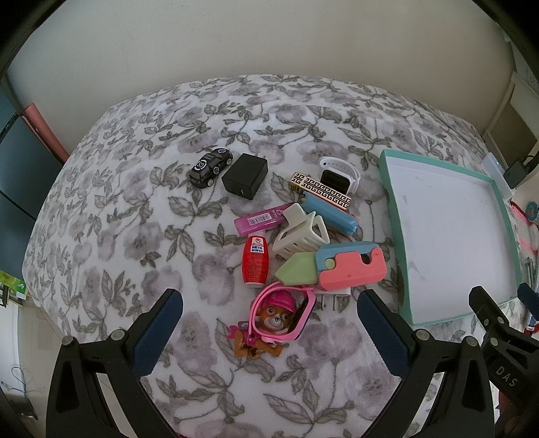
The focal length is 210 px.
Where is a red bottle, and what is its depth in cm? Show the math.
Location: (255, 260)
Edge pixels: (254, 285), (256, 235)
Size in pixels = √((256 - 254)² + (285 - 235)²) = 50 px
Physical size ≈ 5.4 cm
Distance from the camera = focal length × physical size / size in pixels = 210 × 5.4 / 50 = 22.7 cm
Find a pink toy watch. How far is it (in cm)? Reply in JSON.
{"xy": [296, 309], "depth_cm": 17.7}
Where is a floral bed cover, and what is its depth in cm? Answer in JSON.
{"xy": [135, 236], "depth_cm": 25.8}
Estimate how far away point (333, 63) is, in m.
0.38
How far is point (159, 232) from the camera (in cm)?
25.5
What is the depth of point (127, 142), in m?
0.37
